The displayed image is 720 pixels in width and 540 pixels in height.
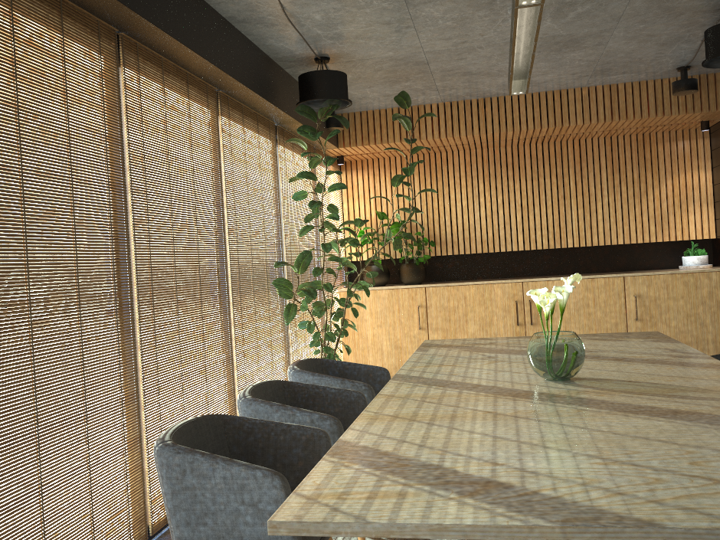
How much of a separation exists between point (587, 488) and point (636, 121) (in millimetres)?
7006

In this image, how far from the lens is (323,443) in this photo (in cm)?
318

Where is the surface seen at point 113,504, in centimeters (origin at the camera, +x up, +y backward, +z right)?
(-128, -373, -135)

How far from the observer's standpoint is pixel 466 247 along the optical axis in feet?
30.7

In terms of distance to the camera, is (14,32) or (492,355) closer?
(14,32)

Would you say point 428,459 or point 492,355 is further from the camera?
point 492,355

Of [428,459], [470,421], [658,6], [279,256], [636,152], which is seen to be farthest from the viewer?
[636,152]

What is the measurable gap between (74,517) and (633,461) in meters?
2.67

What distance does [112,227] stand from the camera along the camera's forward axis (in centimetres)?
402

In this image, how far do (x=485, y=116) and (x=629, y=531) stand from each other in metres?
7.73

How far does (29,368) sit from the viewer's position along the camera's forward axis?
10.2 feet

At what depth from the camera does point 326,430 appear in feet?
11.3

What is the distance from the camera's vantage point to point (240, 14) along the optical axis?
5.02 metres

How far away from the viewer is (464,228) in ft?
30.7

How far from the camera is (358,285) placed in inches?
296

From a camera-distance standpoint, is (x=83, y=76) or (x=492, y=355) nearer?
(x=83, y=76)

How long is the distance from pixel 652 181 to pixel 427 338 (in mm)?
3658

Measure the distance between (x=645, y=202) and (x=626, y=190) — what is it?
0.33m

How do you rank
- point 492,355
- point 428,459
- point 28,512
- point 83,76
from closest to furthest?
point 428,459, point 28,512, point 83,76, point 492,355

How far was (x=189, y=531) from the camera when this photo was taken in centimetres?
268

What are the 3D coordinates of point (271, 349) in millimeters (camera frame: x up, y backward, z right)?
(-751, -6414, -835)

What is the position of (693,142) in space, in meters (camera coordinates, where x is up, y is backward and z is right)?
(1.65, -8.75, 4.30)

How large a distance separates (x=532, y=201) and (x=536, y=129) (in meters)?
1.37
